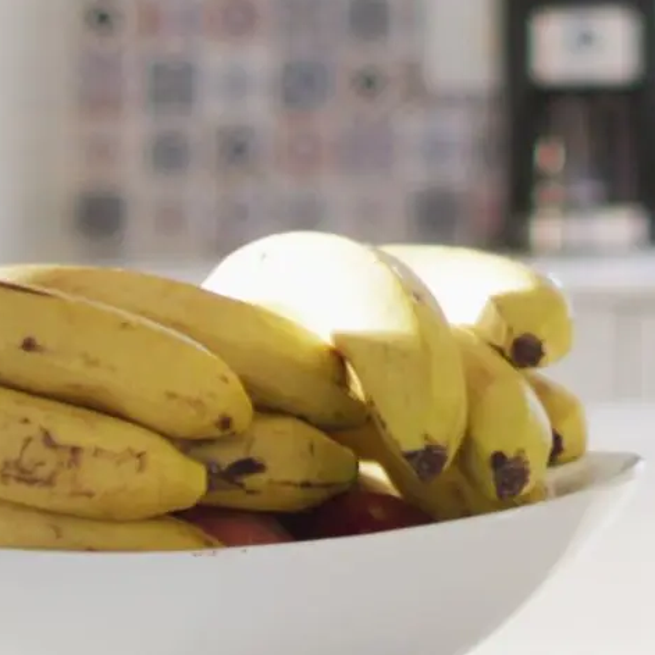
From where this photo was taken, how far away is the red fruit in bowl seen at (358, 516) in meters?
0.804 m
